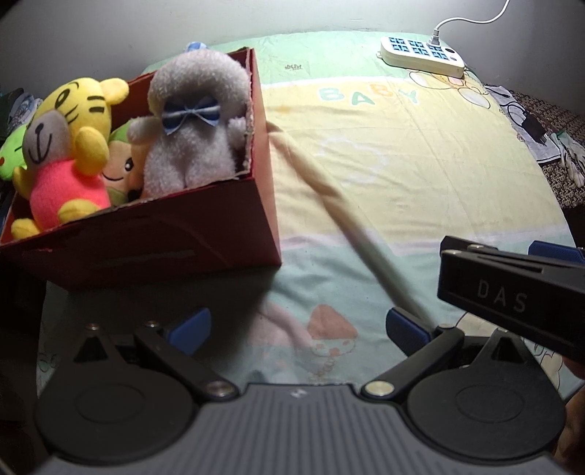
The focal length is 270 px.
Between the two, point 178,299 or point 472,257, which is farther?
point 178,299

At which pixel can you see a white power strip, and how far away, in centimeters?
[421,56], 37.4 centimeters

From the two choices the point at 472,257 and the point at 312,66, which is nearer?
the point at 472,257

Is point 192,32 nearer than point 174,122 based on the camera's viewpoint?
No

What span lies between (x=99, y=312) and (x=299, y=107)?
0.372 meters

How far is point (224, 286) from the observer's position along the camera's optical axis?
245 millimetres

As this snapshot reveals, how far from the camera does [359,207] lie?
26.1cm

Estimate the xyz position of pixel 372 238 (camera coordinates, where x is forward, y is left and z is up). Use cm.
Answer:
(25.1, -6.7, 0.4)

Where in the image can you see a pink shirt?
[68, 187]

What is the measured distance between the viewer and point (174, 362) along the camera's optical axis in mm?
69

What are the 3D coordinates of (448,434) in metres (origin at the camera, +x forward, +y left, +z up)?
(0.039, -0.030, -0.039)

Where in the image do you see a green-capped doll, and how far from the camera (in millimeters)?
[120, 161], 210 millimeters

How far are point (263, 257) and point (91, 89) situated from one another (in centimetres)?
22.6

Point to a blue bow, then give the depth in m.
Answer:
(209, 114), 0.158 m

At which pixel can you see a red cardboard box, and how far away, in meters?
(168,248), 0.193 meters

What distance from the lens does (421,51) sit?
1.255ft

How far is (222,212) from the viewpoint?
0.165 m

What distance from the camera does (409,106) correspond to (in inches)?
13.75

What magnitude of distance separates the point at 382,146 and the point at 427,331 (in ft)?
0.887

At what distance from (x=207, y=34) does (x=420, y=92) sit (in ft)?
1.625

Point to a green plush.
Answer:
(11, 153)

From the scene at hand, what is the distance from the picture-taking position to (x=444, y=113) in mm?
342

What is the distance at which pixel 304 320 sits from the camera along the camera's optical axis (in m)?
0.229
